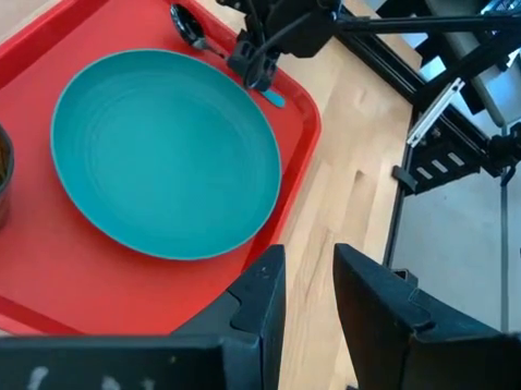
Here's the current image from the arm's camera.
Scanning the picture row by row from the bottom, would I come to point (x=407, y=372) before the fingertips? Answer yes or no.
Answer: Yes
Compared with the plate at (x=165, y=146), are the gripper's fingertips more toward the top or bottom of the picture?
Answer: Bottom
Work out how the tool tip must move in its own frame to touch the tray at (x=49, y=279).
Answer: Left: 22.3 centimetres, then down: 12.5 centimetres, then forward: 18.2 centimetres
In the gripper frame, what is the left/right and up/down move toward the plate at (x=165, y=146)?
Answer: Left: 14.6 centimetres, then down: 2.8 centimetres
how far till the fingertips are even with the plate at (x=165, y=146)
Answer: 31.6 centimetres
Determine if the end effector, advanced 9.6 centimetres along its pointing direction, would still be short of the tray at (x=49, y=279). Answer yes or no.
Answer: Yes
